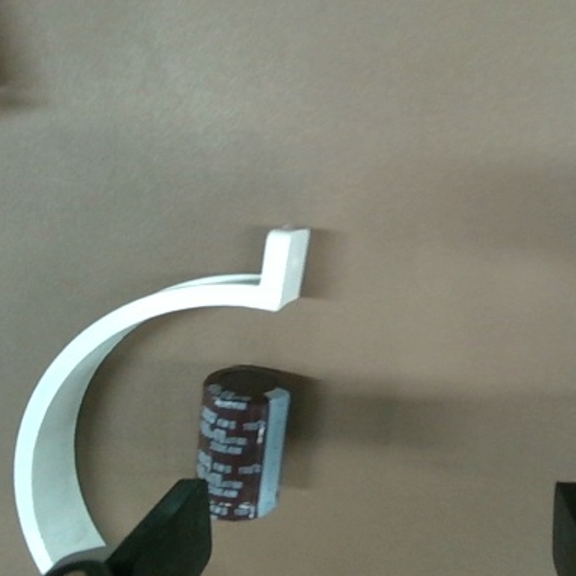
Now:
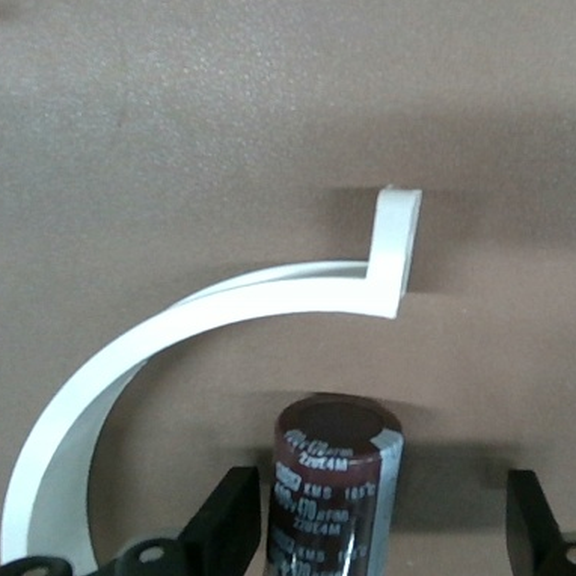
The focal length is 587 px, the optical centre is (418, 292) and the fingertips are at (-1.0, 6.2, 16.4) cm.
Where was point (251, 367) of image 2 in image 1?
[193, 344]
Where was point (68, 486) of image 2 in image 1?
[61, 428]
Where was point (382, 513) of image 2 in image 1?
[272, 443]
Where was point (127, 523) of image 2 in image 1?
[102, 458]
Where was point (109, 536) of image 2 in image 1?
[89, 468]
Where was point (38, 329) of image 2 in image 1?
[47, 314]
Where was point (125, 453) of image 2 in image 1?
[105, 403]
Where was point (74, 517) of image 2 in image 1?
[65, 452]
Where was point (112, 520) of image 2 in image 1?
[92, 455]
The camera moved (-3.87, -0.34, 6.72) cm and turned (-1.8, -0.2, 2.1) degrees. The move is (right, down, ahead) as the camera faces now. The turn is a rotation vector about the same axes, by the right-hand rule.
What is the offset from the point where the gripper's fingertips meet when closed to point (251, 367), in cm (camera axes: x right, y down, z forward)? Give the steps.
In image 1: (193, 344)
Lens distortion: small
Without the rotation = (193, 344) rotated by (1.8, 0.2, -2.1) degrees = (198, 334)
Shift in x = 198 - 251 = -53 px
Pixels from centre = 198 - 418 = -220 px
Depth = (focal length · move right - pixels from centre · move ahead) / shift = (587 · (-3.87) - (-220) · 6.72) / (-53) = (-2271.69 - (-1478.4)) / (-53) = -793.29 / (-53) = 15.0 cm
Right of the camera = (x - centre x) · depth / focal length = (251 - 418) · 15.0 / 587 = -4.3 cm
Down from the camera = (y - centre y) · depth / focal length = (367 - 292) · 15.0 / 587 = 1.9 cm
Offset = (right, down, depth) - fingertips = (-4.3, 1.9, 15.0) - (-1.0, 6.2, 16.4) = (-3.3, -4.3, -1.4) cm
Is that point where the fingertips would close? no
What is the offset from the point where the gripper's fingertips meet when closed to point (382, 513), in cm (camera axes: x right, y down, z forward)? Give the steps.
In image 1: (272, 443)
Lens distortion: small
Without the rotation = (272, 443) rotated by (1.8, 0.2, -2.1) degrees = (281, 429)
Shift in x = 281 - 382 = -101 px
Pixels from centre = 281 - 418 = -137 px
Depth = (focal length · move right - pixels from centre · move ahead) / shift = (587 · (-3.87) - (-137) · 6.72) / (-101) = (-2271.69 - (-920.64)) / (-101) = -1351.05 / (-101) = 13.4 cm
Right of the camera = (x - centre x) · depth / focal length = (382 - 418) · 13.4 / 587 = -0.8 cm
Down from the camera = (y - centre y) · depth / focal length = (513 - 292) · 13.4 / 587 = 5.0 cm
Offset = (right, down, depth) - fingertips = (-0.8, 5.0, 13.4) - (-1.0, 6.2, 16.4) = (0.2, -1.2, -3.0) cm
Is that point where the fingertips would close? maybe
